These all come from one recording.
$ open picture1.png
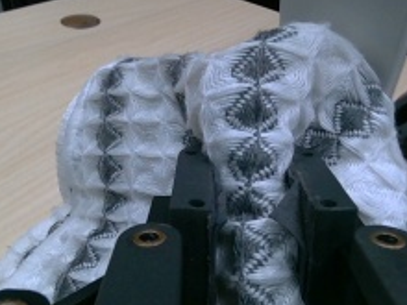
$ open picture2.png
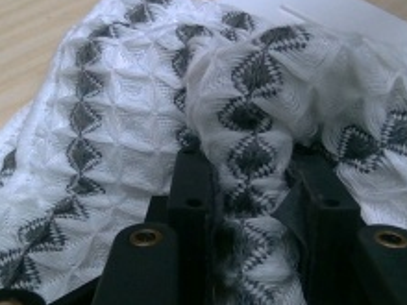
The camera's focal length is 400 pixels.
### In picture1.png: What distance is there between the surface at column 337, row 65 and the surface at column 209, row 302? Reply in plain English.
As the crow flies, the surface at column 337, row 65 to the surface at column 209, row 302 is 2.6 inches.

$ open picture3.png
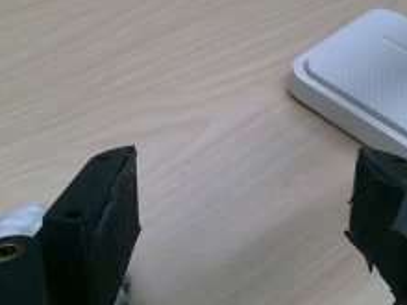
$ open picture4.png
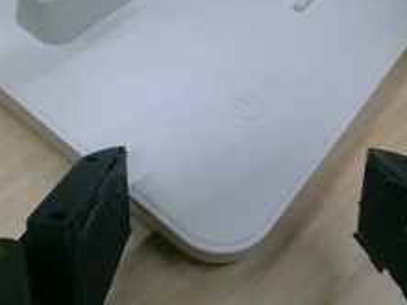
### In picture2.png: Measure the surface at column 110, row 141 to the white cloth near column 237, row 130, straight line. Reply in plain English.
The straight-line distance between the surface at column 110, row 141 and the white cloth near column 237, row 130 is 1.4 inches.

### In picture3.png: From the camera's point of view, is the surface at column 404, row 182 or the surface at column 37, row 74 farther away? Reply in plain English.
Comparing how far the surface at column 37, row 74 and the surface at column 404, row 182 are from the camera, the farther is the surface at column 37, row 74.

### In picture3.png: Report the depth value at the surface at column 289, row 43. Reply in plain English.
In camera coordinates, the surface at column 289, row 43 has a depth of 11.0 inches.

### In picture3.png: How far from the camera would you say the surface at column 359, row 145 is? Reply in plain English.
From where the picture was taken, the surface at column 359, row 145 is about 8.8 inches away.

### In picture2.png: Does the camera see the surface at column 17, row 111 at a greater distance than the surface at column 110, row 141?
yes

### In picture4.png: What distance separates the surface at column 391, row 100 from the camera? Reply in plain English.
The range from the camera to the surface at column 391, row 100 is 5.6 inches.

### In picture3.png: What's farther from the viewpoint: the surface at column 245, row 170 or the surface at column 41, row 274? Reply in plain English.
When the surface at column 245, row 170 and the surface at column 41, row 274 are compared by camera distance, the farther is the surface at column 245, row 170.

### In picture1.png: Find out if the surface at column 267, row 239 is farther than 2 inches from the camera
yes

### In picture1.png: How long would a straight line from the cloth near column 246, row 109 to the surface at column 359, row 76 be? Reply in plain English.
A string stretched from the cloth near column 246, row 109 to the surface at column 359, row 76 would measure 1.3 inches.

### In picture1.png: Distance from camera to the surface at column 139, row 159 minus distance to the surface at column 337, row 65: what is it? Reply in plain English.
The distance from the camera to the surface at column 139, row 159 exceeds that to the surface at column 337, row 65 by 0.9 inches.

